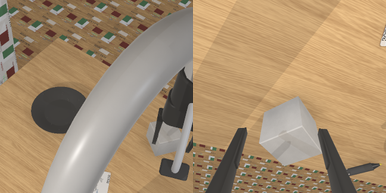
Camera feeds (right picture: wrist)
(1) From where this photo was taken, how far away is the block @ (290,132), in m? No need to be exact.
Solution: About 0.17 m
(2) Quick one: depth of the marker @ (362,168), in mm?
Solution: About 320 mm
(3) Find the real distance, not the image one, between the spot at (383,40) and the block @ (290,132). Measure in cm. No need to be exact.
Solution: About 16 cm
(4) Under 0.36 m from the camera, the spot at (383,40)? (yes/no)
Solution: Yes
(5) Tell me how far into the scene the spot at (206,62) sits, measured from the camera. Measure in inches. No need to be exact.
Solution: About 7 in
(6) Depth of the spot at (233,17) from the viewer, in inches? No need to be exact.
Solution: About 6 in
